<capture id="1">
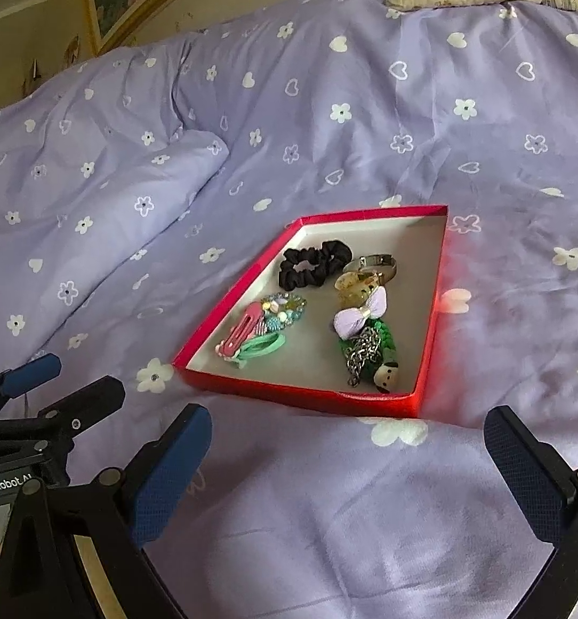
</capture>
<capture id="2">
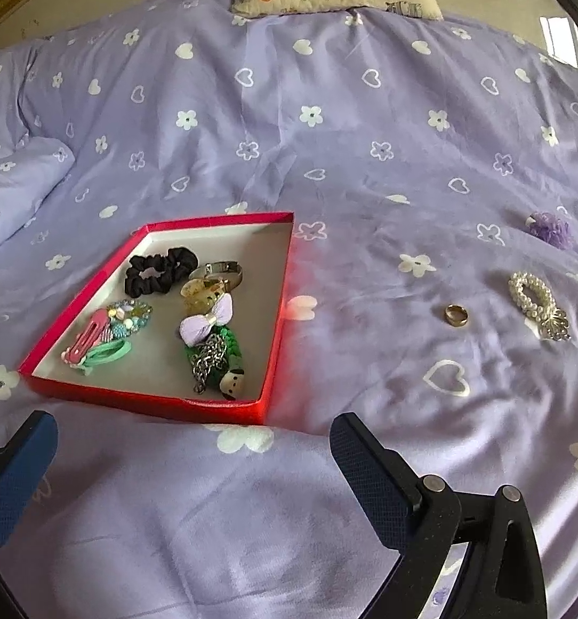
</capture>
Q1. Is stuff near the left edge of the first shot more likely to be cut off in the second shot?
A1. Yes

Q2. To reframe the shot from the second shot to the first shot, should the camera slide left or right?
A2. Left

